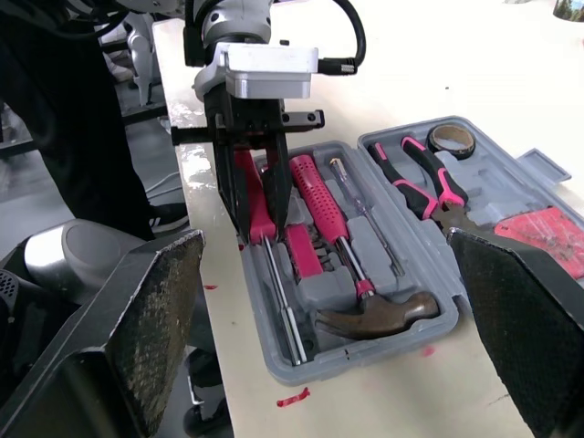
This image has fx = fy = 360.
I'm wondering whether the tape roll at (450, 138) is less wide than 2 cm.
no
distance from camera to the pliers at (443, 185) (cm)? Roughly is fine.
Close to 29 cm.
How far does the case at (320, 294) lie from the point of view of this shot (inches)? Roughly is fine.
9 in.
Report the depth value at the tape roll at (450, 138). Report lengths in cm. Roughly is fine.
The depth is 34 cm.
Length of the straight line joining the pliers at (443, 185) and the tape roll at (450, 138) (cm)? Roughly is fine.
Best guess: 8 cm.
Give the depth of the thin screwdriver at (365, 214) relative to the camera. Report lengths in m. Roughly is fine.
Around 0.28 m.
